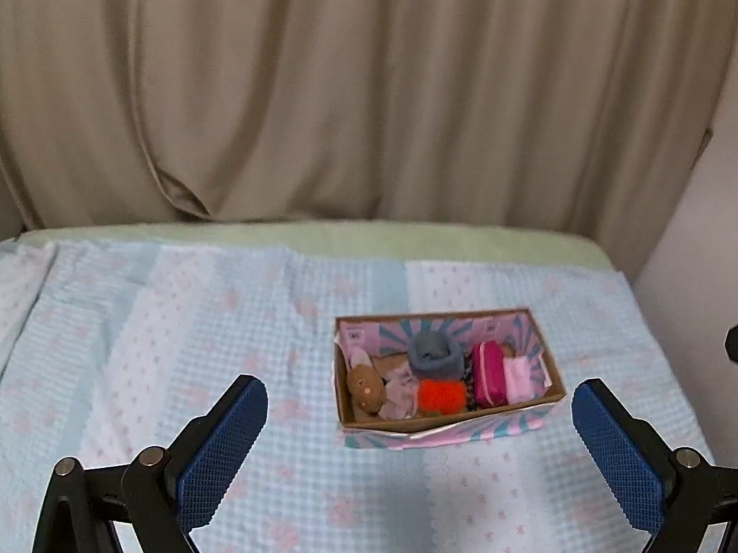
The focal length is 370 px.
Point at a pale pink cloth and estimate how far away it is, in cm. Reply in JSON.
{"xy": [519, 380], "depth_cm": 56.5}
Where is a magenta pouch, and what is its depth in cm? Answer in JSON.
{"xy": [489, 382], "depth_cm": 54.1}
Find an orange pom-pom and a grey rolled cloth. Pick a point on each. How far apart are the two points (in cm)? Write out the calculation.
Orange pom-pom: at (442, 395), depth ≈ 52.4 cm
Grey rolled cloth: at (433, 355), depth ≈ 55.8 cm
Difference in the image plane ≈ 5.6 cm
Depth difference = 55.8 - 52.4 = 3.4 cm
Total distance = √(difference in the image plane² + depth difference²) = √(5.6² + 3.4²) = 6.6 cm
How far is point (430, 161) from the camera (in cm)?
74.5
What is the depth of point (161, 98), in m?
0.521
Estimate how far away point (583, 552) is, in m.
0.419
